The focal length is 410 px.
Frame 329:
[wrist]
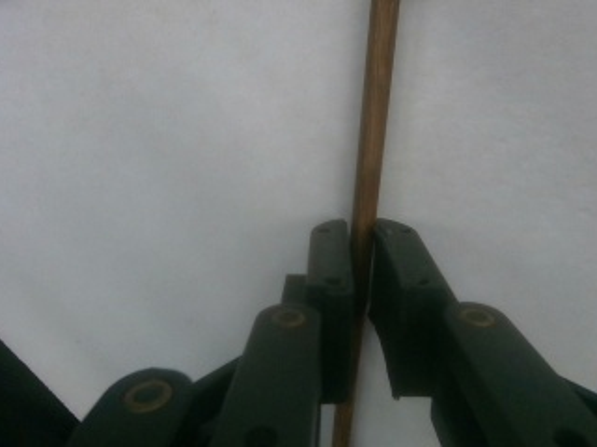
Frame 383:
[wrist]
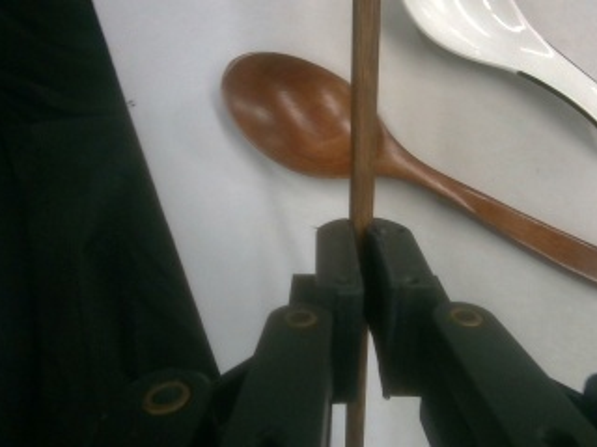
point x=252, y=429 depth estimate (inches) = 2
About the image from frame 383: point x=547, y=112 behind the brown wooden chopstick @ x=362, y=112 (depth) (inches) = 3
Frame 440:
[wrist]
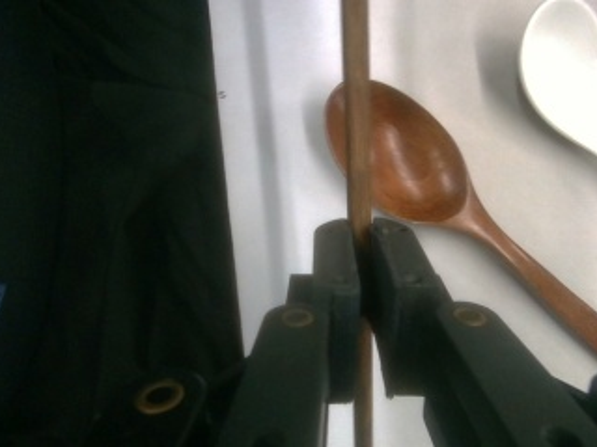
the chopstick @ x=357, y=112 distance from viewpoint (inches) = 3
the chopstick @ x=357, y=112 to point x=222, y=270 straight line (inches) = 5
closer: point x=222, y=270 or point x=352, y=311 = point x=352, y=311
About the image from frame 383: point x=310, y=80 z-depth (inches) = 6
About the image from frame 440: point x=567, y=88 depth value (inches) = 6
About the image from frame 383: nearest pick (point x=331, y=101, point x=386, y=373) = point x=386, y=373
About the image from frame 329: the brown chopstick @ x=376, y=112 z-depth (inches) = 4
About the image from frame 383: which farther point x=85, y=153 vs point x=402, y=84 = point x=85, y=153
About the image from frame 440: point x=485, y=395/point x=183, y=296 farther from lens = point x=183, y=296
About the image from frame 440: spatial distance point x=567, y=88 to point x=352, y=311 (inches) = 6
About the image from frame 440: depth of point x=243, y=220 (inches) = 6
